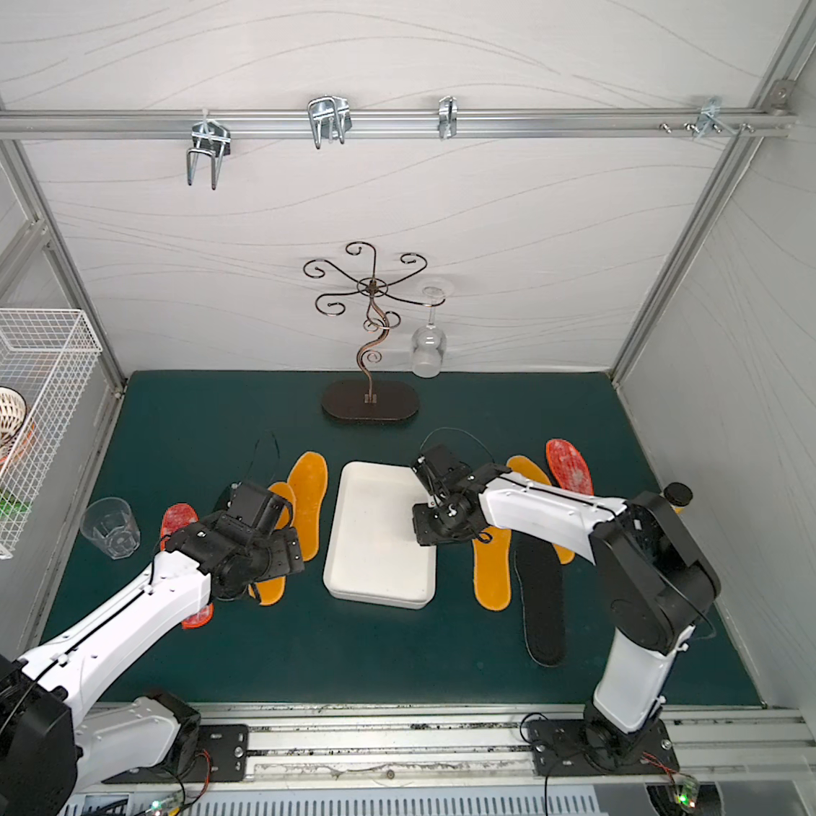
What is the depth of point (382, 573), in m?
0.930
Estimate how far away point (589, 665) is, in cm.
83.3
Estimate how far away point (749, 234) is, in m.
0.886
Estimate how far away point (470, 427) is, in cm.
116.9
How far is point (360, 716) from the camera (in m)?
0.800
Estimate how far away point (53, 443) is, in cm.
69.7
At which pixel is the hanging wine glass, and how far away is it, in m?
(429, 343), 0.990 m
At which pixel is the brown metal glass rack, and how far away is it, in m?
(344, 401), 1.183 m
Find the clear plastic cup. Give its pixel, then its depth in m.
(92, 516), 0.945 m
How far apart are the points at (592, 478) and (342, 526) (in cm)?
51.1
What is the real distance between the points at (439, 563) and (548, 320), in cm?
61.6
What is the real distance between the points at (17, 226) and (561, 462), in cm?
111.1
